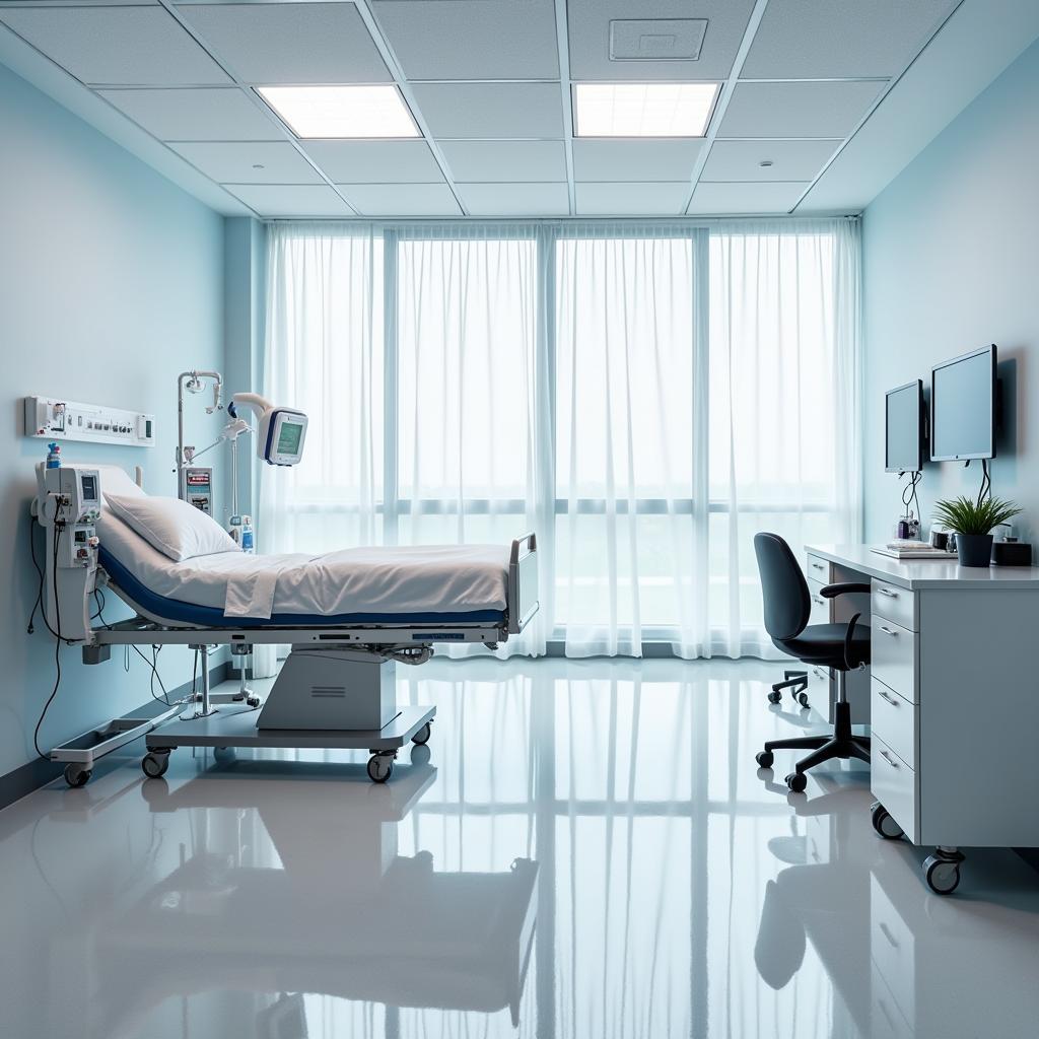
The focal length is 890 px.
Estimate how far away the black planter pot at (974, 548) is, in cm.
310.4
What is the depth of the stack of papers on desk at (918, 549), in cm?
354.2
